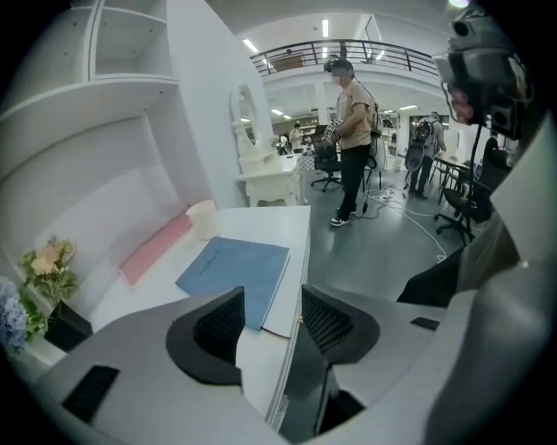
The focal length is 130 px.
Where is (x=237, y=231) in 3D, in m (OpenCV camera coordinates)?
(-0.110, 0.026, 0.365)

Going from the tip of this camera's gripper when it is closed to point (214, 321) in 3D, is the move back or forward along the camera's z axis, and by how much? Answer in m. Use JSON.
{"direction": "back", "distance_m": 0.052}

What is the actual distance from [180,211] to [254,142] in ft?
3.47

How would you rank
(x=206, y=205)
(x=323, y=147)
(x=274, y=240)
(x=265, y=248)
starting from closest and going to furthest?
(x=265, y=248), (x=274, y=240), (x=206, y=205), (x=323, y=147)

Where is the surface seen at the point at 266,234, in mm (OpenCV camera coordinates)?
(-24, 30, 332)

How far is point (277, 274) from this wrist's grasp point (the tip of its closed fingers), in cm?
10.7

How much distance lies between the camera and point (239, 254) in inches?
10.36

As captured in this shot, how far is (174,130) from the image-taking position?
1.148 ft

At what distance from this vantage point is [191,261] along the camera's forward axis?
0.28 meters

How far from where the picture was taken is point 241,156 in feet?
3.37

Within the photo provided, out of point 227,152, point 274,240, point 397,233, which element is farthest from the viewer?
point 397,233

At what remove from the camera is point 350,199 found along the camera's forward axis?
1.29m

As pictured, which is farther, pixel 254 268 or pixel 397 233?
pixel 397 233

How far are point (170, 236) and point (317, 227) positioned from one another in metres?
1.37

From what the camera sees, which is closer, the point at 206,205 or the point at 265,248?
the point at 265,248

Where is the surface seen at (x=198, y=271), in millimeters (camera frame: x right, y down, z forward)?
(-163, 104, 246)

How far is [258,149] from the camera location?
116.2cm

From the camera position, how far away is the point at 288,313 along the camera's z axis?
0.17 metres

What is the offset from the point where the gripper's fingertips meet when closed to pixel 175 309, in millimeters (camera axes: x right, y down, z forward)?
(-60, -8, -59)

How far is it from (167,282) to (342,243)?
52.03 inches

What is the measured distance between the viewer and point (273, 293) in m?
0.19

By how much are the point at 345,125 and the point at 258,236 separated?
4.037ft

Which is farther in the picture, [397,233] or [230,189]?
[397,233]

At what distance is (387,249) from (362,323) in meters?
1.44

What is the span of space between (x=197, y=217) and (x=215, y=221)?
4.9 centimetres

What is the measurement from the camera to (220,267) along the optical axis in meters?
0.25

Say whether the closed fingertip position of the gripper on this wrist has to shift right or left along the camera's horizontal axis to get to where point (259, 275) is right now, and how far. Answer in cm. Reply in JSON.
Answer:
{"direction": "left", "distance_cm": 3.6}
